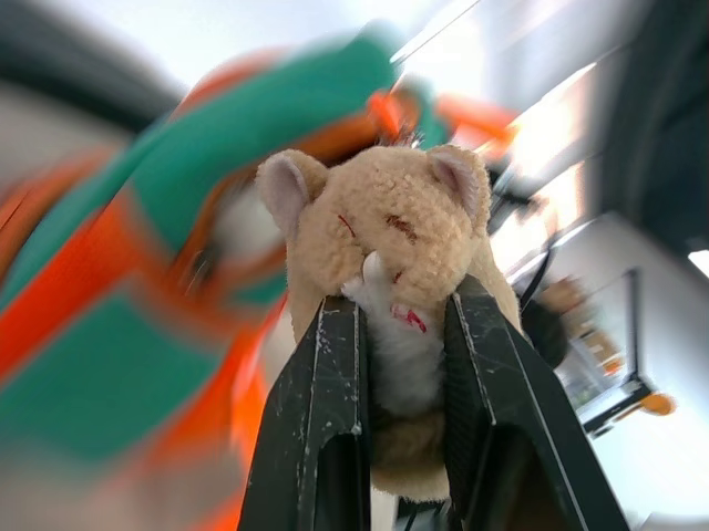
Which is the more faraway one, the surface at (339, 388) or the surface at (465, 251)?
=> the surface at (465, 251)
Which is the more faraway one, the surface at (469, 308) or the surface at (286, 164)?
=> the surface at (286, 164)
Distance of the surface at (331, 308) from the lens (centimetres)?
=> 7.9 cm
I need to know if the surface at (440, 426) is closer than 5 cm to the camera. Reply YES or NO.
=> NO
How much distance separates the camera from the surface at (399, 445) (centimetres)?
=> 7.8 cm
how far is it the surface at (286, 164) to the surface at (465, 251)
(in centimetres)
=> 4.4 cm
